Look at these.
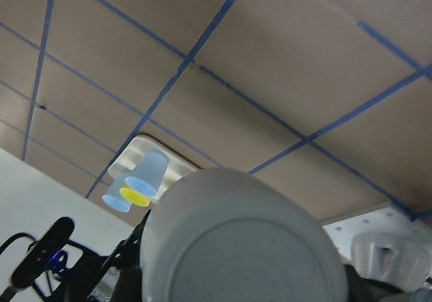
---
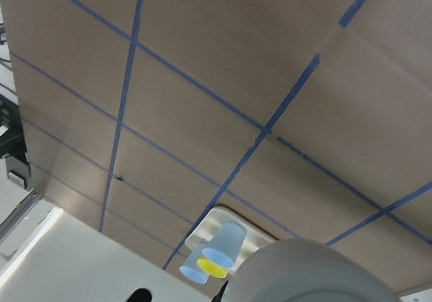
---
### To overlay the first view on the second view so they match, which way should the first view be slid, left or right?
Right.

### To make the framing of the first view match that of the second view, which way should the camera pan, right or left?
Left.

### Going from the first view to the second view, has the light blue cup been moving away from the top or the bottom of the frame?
The top.

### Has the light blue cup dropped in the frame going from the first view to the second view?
Yes.

